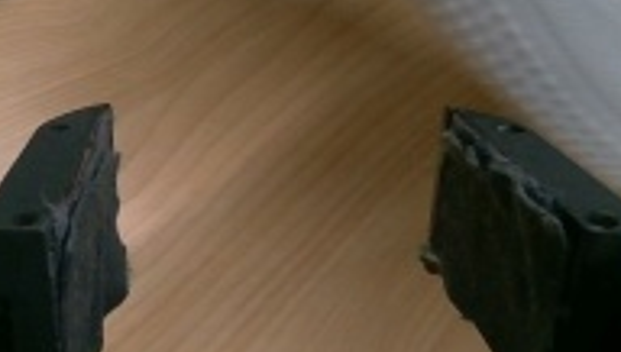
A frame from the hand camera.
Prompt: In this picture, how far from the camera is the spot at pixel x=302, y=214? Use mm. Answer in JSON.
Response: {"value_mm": 234}

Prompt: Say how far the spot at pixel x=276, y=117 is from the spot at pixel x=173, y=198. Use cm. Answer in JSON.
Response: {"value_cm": 5.5}

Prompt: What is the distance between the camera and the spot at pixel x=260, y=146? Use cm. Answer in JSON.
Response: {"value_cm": 23.8}

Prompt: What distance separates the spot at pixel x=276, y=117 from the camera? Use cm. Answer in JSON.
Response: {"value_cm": 24.8}

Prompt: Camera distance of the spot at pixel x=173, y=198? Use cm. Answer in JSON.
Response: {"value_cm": 21.1}

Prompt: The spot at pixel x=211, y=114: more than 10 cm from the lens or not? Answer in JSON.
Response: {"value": true}

